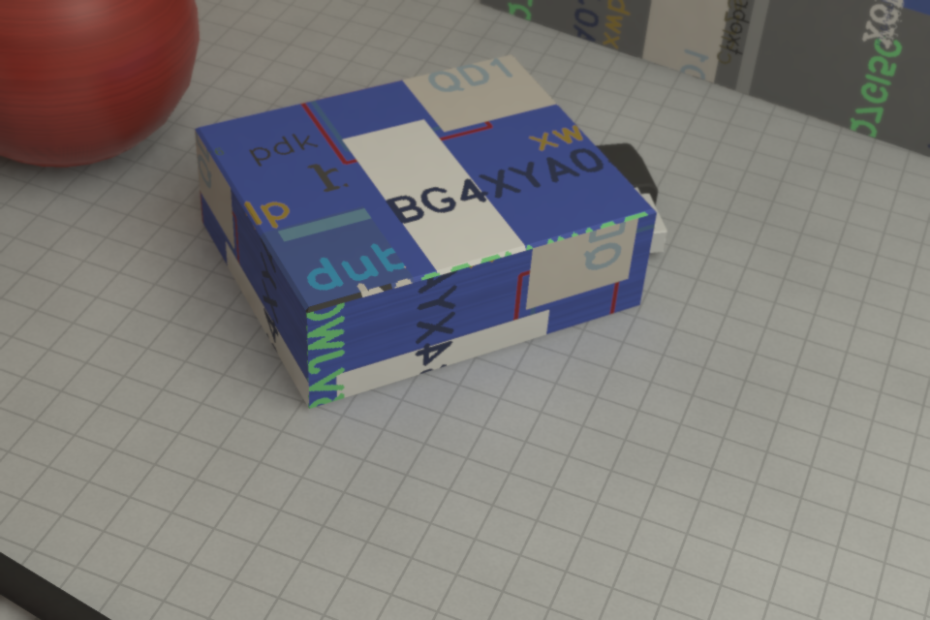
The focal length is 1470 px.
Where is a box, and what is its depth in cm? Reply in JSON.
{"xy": [418, 225], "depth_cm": 31.7}
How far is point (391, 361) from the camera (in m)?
0.317
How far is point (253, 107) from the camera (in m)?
0.396
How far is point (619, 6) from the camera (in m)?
0.417
